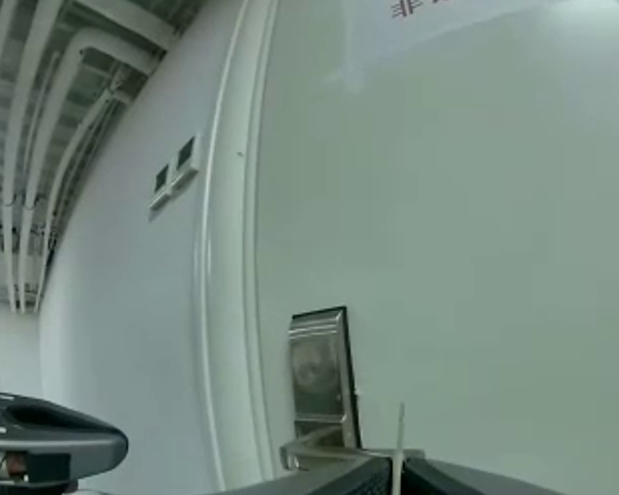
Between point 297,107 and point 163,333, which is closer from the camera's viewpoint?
point 297,107

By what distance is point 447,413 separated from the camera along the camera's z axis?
0.187 meters

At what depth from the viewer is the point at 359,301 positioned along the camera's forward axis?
0.266 meters

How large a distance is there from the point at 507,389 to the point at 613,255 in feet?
0.401

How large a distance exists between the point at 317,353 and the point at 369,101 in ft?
0.869

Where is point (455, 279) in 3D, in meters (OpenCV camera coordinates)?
(0.109, 0.021, 0.211)

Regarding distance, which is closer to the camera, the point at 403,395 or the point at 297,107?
the point at 403,395

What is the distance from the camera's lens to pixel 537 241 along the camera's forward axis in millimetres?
175

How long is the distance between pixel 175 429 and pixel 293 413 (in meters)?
0.316

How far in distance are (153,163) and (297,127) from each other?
1.771 ft

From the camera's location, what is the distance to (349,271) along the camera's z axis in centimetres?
28.1

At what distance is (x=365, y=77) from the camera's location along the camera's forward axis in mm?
334

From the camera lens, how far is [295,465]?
20.6cm

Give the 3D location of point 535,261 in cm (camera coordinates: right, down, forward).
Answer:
(15.4, 0.3, 17.3)

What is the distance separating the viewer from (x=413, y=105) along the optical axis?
0.279m

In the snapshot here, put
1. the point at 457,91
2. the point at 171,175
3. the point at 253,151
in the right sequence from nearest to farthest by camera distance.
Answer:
the point at 457,91 → the point at 253,151 → the point at 171,175

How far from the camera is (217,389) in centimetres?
36.7

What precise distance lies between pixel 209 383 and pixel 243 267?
6.09 inches

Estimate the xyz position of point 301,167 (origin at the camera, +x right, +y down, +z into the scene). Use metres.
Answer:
(-0.011, -0.092, 0.363)

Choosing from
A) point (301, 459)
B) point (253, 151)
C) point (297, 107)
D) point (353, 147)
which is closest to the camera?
point (301, 459)

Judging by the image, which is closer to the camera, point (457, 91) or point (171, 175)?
point (457, 91)

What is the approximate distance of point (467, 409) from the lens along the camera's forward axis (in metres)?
0.178

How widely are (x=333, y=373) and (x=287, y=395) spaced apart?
77mm
